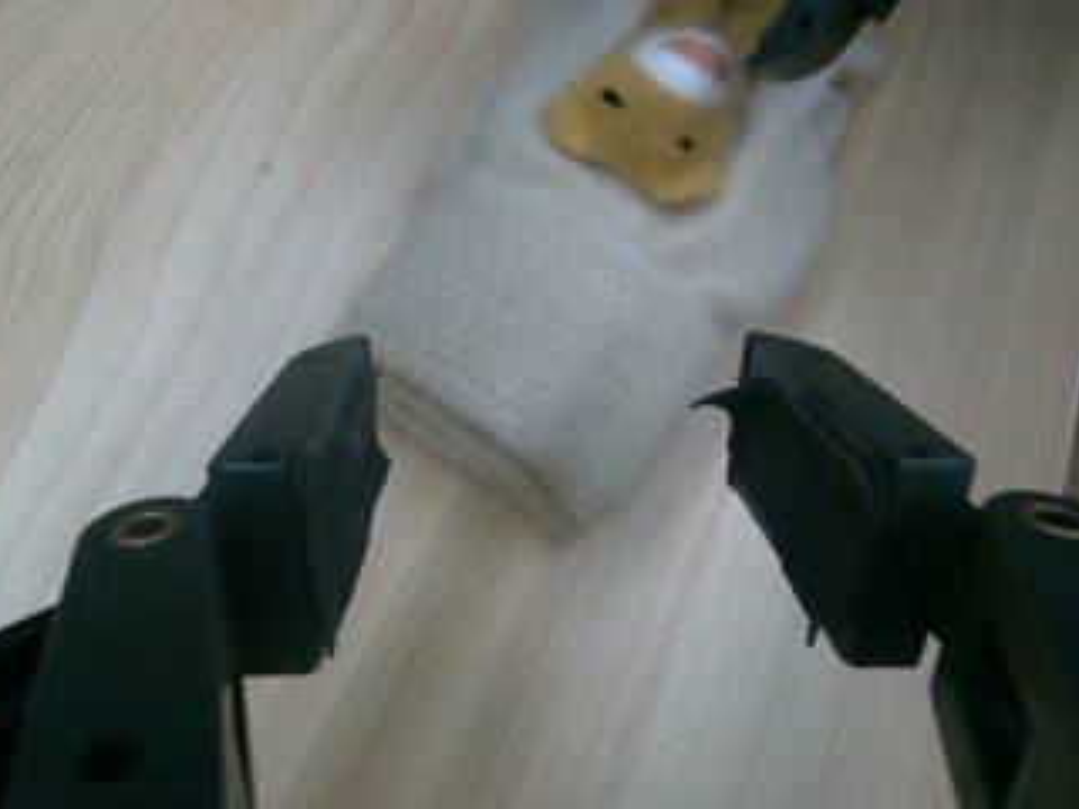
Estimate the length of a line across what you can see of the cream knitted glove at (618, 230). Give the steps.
Physical size ≈ 8.4 cm
Edges: (462, 131), (758, 320)
Size in pixels = √((758 - 462)² + (320 - 131)²) = 351 px
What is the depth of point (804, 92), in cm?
18.3
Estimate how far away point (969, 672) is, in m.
0.07
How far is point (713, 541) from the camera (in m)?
0.18
